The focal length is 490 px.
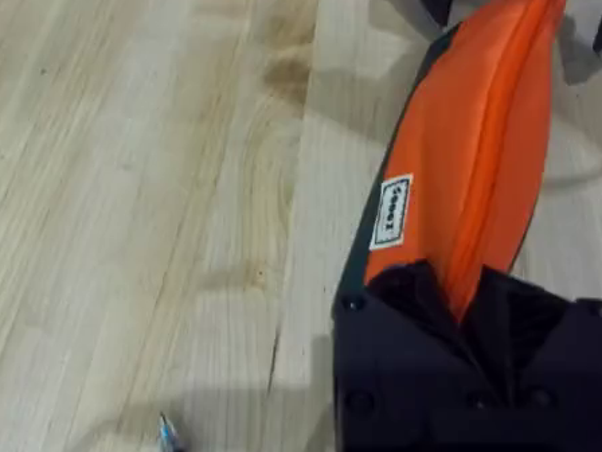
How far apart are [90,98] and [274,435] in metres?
0.239

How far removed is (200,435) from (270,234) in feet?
0.359

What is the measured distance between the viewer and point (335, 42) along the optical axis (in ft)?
1.130

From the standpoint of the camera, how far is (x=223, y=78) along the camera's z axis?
0.331 meters

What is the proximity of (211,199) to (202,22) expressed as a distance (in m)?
0.146

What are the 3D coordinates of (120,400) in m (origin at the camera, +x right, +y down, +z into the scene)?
(-0.088, 0.085, 0.242)

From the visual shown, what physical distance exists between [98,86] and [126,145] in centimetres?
5.3

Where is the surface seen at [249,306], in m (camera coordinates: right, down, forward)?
(-0.027, 0.043, 0.261)

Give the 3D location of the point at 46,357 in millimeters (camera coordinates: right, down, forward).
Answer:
(-128, 66, 253)

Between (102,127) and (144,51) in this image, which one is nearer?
(102,127)

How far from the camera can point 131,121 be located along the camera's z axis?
31.7cm

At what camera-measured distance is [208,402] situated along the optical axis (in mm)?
240

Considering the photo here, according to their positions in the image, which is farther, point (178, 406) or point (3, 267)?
point (3, 267)

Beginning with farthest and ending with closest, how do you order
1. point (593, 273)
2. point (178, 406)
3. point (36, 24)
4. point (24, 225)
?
point (36, 24), point (24, 225), point (593, 273), point (178, 406)

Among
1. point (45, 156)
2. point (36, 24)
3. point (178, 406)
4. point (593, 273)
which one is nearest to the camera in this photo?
point (178, 406)

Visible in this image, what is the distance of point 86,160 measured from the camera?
0.305m

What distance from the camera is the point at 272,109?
0.319 m

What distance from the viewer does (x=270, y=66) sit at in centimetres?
33.5

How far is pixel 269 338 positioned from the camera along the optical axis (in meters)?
0.253

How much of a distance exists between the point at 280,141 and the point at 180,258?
95 millimetres

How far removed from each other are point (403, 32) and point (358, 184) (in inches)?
5.15

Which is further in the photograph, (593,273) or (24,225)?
(24,225)

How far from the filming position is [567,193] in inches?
11.31
